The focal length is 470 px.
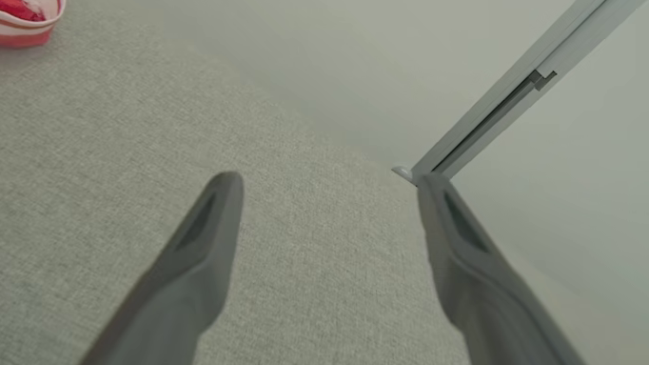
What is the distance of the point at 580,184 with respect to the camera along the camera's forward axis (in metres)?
0.752

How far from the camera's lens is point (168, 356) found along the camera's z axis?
70mm

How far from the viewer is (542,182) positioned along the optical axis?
0.762 metres

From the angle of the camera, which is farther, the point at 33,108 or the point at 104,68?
the point at 104,68

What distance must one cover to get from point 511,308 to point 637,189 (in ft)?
2.710

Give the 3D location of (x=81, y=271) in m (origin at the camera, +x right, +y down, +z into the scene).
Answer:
(-0.105, 0.038, 0.207)

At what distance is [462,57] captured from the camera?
0.672 metres

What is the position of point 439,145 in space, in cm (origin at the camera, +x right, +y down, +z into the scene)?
(18.8, -6.1, 75.6)

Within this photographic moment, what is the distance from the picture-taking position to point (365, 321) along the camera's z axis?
281 mm

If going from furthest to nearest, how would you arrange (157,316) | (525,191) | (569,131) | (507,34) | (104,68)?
(525,191), (569,131), (507,34), (104,68), (157,316)

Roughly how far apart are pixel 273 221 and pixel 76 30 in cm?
19.6

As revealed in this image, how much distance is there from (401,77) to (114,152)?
51.9 cm

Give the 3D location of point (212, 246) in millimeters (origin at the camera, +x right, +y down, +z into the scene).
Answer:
(-20, 11, 84)

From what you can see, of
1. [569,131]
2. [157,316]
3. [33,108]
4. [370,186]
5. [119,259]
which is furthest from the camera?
[569,131]

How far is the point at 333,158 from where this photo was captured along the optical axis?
1.336 feet

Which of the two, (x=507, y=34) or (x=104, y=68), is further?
(x=507, y=34)

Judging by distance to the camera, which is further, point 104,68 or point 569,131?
point 569,131

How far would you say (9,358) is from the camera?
0.173m

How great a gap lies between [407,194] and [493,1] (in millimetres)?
353

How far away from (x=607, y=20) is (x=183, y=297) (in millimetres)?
717

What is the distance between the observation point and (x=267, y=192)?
31.4 cm

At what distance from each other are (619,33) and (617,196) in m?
0.278

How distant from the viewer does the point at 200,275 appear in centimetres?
8.0
